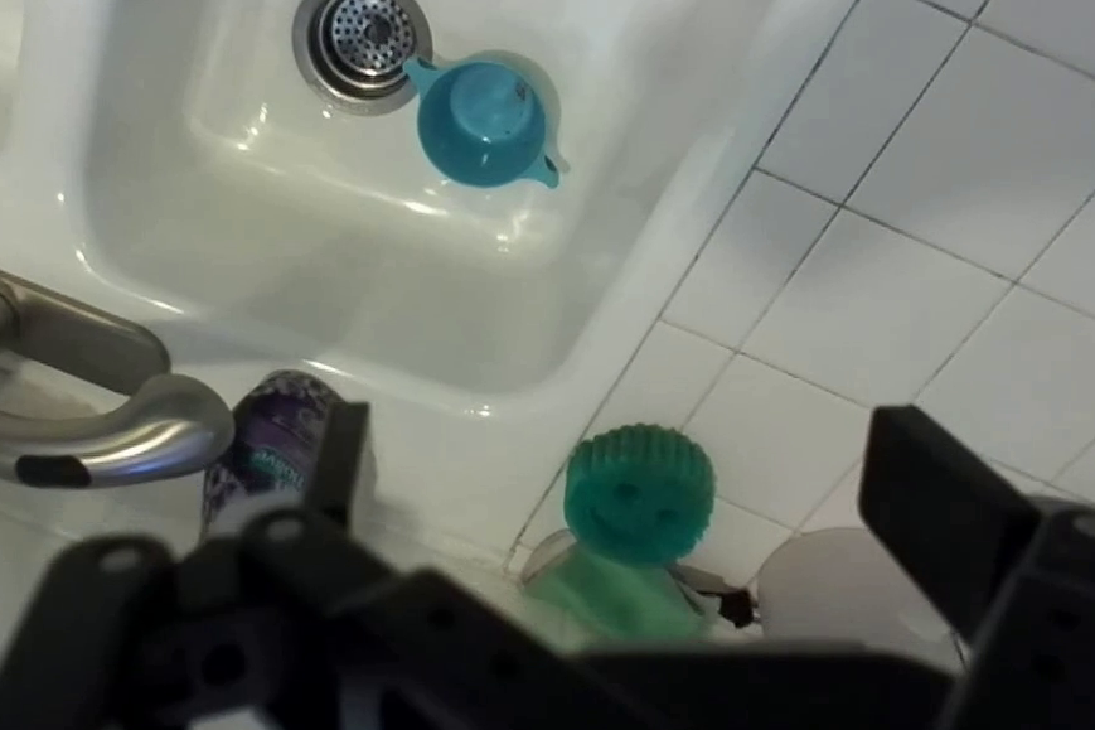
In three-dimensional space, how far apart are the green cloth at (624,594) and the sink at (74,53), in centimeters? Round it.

It comes to 53 cm.

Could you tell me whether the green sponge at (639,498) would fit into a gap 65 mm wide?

Nope.

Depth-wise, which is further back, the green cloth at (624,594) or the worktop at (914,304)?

The green cloth sits farther back.

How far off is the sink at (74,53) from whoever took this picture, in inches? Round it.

Close to 23 in.

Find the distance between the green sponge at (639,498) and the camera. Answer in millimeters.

It's roughly 602 mm from the lens.

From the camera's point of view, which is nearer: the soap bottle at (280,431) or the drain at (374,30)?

The nearer one is the soap bottle.

